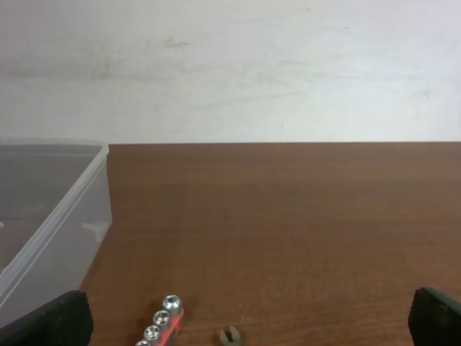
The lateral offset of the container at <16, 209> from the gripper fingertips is 28.7 centimetres left.
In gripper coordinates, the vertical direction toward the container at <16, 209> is down.
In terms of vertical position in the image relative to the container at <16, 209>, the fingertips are further down.
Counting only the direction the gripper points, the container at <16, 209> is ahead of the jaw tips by 28.0 centimetres.
